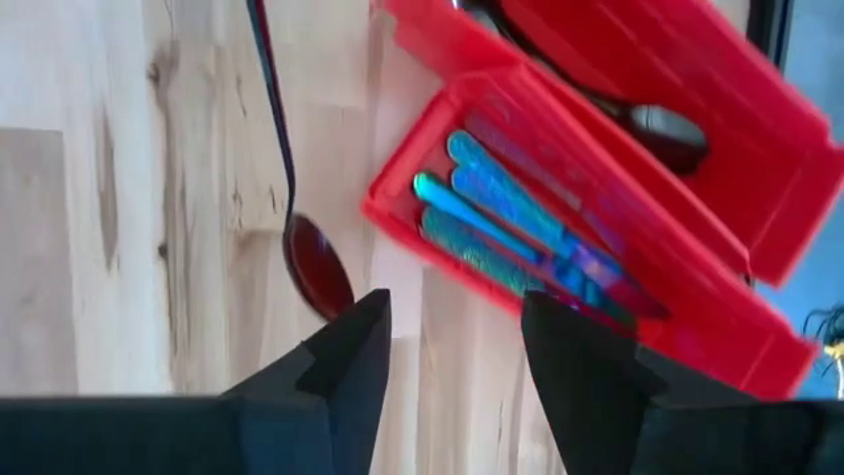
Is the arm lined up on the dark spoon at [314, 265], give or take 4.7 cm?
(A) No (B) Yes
(A) No
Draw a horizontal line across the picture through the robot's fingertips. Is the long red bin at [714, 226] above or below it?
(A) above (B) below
(A) above
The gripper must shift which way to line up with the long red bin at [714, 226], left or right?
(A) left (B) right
(B) right
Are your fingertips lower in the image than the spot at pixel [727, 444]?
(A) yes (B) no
(B) no
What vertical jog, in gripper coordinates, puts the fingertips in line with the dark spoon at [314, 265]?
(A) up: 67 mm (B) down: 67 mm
(B) down: 67 mm
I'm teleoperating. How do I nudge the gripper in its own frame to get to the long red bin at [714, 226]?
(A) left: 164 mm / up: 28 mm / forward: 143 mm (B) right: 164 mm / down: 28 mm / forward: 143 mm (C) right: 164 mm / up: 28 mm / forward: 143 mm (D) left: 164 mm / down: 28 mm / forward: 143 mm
(B) right: 164 mm / down: 28 mm / forward: 143 mm
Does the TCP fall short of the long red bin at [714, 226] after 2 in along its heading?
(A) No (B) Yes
(B) Yes
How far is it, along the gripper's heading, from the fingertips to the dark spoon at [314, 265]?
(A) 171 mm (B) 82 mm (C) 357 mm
(A) 171 mm
